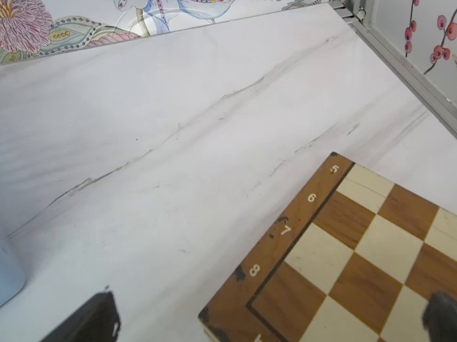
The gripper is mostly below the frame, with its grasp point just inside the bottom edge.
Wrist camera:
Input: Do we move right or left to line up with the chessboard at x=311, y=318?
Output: Right
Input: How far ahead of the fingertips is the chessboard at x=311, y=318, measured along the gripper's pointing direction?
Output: 2.9 cm
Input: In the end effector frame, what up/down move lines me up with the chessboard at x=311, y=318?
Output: Down by 4.4 cm
